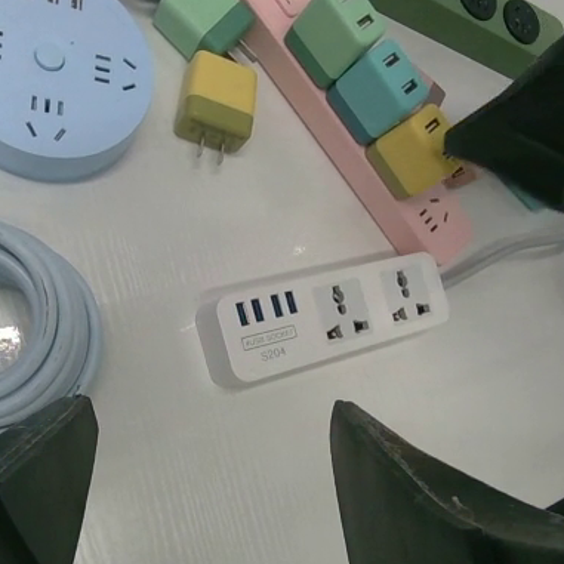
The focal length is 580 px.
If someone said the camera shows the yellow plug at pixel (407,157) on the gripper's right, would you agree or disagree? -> agree
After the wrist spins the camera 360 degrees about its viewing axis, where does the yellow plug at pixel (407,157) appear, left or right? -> right
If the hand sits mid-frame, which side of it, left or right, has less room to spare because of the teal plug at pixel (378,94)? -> right
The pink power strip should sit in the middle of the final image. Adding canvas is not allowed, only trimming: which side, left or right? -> left
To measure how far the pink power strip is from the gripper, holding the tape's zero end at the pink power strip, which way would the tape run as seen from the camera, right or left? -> left
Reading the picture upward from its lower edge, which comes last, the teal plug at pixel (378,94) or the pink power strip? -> the teal plug
